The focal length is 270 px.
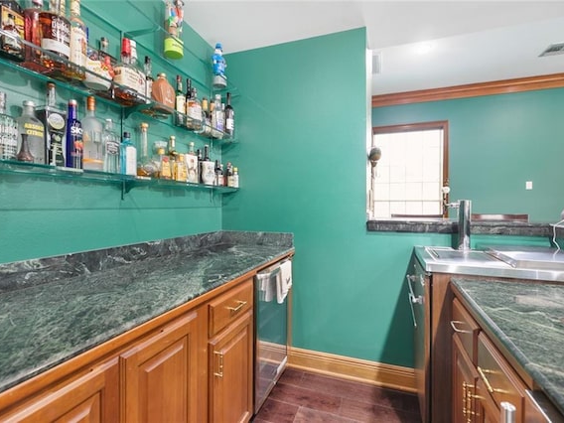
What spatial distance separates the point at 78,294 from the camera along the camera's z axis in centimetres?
89

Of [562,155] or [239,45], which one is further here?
[562,155]

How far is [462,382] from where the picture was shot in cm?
103

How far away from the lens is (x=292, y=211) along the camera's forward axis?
207 centimetres

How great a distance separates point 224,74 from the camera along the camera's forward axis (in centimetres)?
214

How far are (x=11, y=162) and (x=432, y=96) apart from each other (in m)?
4.35

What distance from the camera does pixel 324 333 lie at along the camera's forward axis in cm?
200

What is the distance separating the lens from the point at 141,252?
1.44 meters

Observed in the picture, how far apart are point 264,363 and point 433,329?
91cm

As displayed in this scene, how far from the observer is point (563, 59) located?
114 inches

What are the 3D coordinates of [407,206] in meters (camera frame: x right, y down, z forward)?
(1.92, -0.08, 4.22)

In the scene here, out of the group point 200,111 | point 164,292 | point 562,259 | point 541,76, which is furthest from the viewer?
point 541,76

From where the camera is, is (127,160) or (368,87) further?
(368,87)

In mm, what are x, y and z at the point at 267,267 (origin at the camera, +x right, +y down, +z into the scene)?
(-82, 317, 1543)

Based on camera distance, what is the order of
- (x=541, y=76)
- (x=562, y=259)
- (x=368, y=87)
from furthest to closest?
(x=541, y=76) → (x=368, y=87) → (x=562, y=259)

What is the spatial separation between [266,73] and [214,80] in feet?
1.34

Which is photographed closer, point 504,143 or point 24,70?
point 24,70

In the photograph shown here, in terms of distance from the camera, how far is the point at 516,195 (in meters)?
3.60

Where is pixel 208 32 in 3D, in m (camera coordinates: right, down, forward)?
(-0.52, -1.27, 1.93)

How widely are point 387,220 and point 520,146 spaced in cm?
302

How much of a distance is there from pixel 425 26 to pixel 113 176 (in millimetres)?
2115

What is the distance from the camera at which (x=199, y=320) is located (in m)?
0.99

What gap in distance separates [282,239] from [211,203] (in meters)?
0.62
